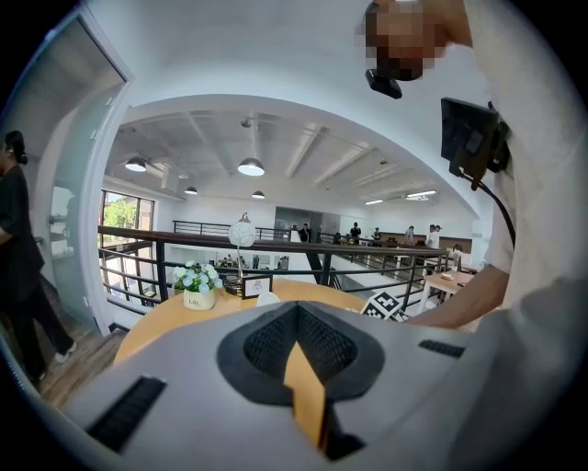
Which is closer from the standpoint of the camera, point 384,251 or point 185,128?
point 384,251

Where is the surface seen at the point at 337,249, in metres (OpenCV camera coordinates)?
(0.341, 0.122, 1.049)

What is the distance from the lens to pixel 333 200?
5.991 meters

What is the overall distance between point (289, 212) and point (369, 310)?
5843 millimetres

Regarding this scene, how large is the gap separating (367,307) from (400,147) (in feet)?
5.417

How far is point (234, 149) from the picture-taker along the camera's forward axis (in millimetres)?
3735

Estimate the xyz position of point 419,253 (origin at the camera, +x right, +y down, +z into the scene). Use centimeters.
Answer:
(137.6, 21.2, 120.3)

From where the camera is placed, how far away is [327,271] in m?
1.053

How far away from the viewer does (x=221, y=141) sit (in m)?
3.261

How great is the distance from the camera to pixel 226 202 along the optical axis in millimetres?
5417

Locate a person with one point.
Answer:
(17, 248)

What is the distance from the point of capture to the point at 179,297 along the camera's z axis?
18.00 inches

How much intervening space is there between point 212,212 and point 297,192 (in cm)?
370.8

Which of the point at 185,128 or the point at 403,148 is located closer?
the point at 403,148

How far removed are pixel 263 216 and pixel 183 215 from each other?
3534mm

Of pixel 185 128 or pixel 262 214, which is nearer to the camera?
pixel 185 128

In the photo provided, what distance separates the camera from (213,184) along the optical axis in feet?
16.808

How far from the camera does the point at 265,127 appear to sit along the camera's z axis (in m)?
2.751
